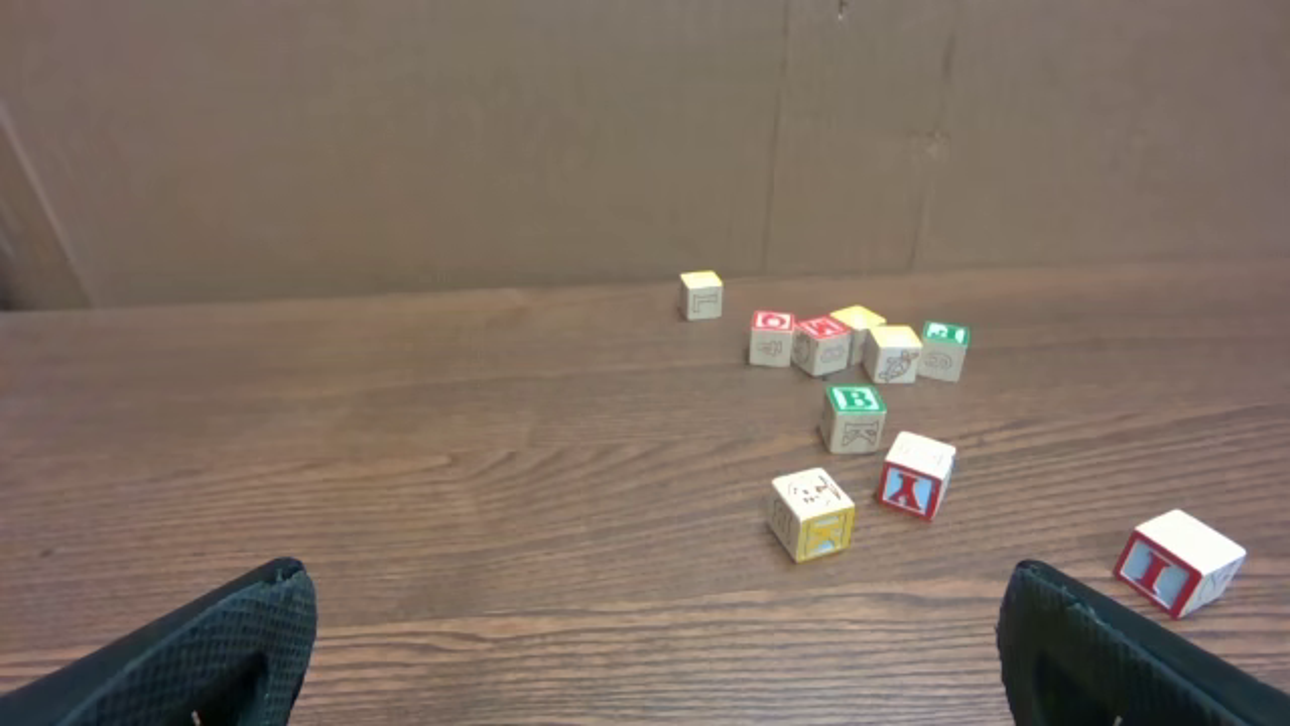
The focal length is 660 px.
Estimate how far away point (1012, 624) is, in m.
0.084
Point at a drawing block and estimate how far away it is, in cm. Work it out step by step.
Position in the image: (1180, 561)
Edges: (1153, 599), (1202, 525)
Span in the image = sqrt((1202 - 1153)^2 + (599 - 525)^2) = 89 px
Actual span ≈ 3.9 cm
Distance from the camera = focal length * actual span / span in the image = 660 * 3.9 / 89 = 28.9 cm
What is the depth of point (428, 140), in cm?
54.7
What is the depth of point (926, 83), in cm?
55.1
